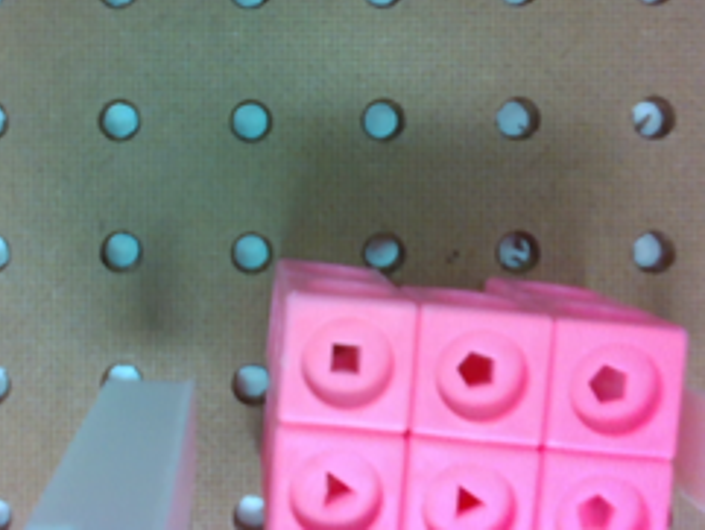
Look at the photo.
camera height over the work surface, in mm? 171 millimetres
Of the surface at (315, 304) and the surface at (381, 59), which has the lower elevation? the surface at (381, 59)
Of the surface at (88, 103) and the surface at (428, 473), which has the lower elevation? the surface at (88, 103)
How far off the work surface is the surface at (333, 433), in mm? 40 millimetres
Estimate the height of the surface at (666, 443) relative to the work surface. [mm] 39 millimetres
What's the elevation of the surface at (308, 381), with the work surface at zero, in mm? 39 millimetres
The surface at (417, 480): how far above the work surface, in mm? 40 millimetres
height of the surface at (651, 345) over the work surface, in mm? 39 millimetres
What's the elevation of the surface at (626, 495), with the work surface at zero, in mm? 38 millimetres
